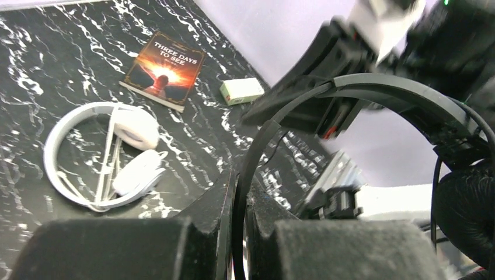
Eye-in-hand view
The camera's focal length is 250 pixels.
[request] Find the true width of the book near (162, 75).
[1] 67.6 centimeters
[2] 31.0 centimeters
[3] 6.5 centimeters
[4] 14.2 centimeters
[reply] 4
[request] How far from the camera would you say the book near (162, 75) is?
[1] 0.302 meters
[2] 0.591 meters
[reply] 2
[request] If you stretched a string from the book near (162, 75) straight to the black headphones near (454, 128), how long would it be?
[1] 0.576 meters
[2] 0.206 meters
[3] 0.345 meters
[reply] 1
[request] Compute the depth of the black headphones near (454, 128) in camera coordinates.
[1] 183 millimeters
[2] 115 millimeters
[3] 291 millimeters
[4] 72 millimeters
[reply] 2
